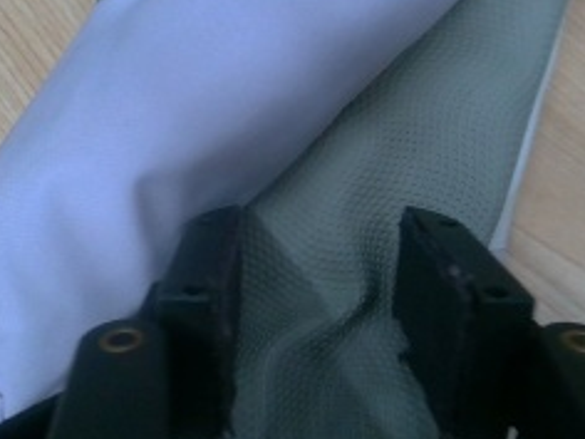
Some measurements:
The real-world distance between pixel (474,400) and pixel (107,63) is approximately 7.2 centimeters.
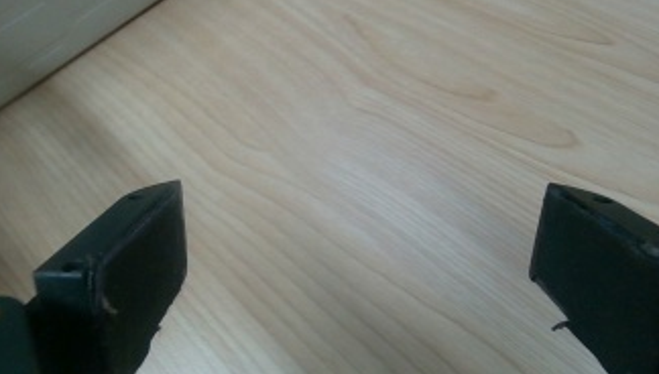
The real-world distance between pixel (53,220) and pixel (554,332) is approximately 22.4 centimeters.
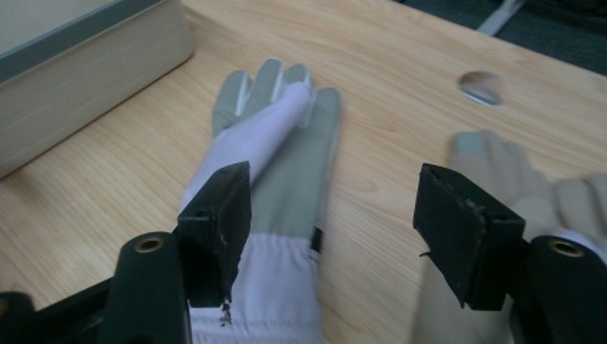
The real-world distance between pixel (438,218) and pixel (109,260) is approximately 23.4 centimeters.
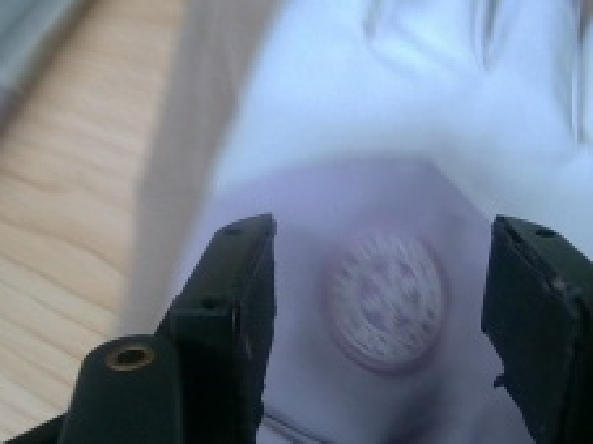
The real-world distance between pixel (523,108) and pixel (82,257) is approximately 13.7 centimeters.
